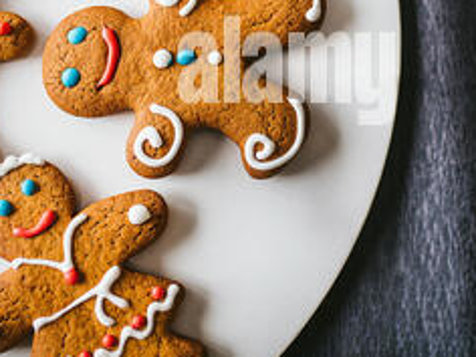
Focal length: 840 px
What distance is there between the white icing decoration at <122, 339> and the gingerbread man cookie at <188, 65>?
0.097 m

